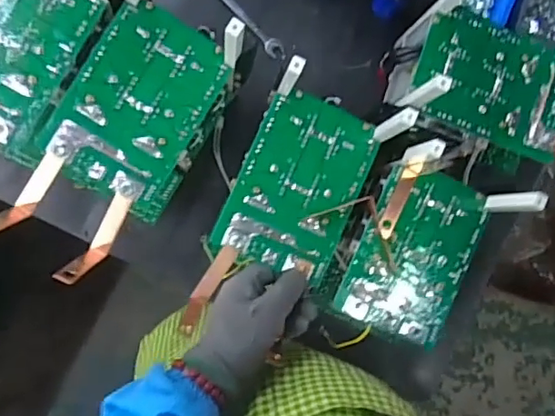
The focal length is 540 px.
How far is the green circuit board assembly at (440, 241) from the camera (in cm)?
49.8
